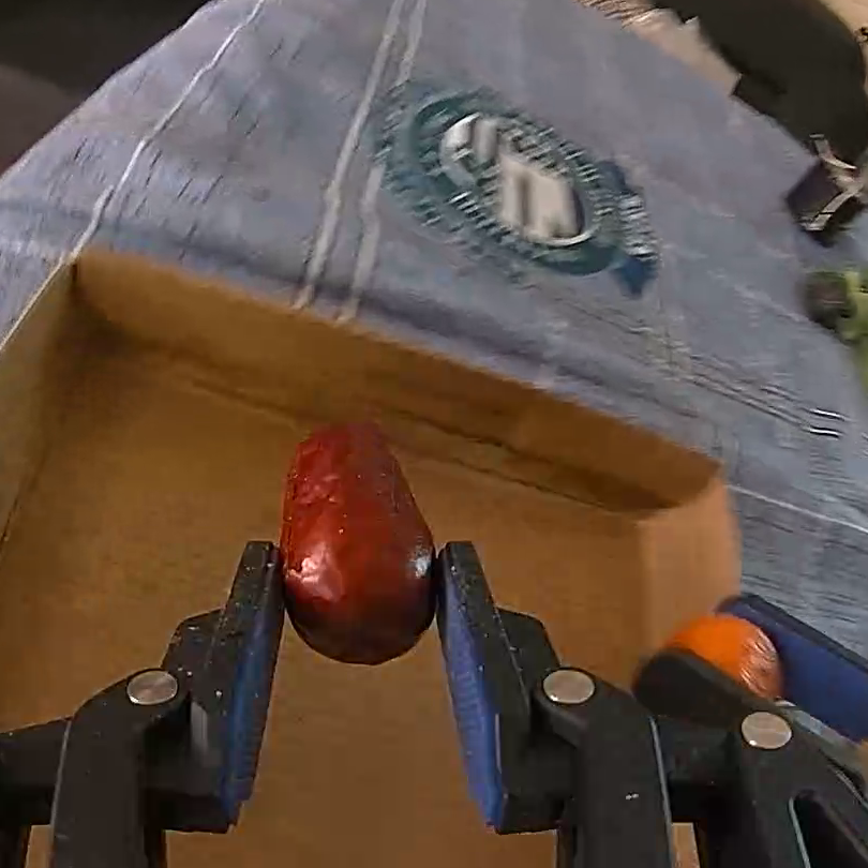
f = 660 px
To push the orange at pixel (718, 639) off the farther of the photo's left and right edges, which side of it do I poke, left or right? Right
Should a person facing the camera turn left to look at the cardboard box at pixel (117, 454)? No
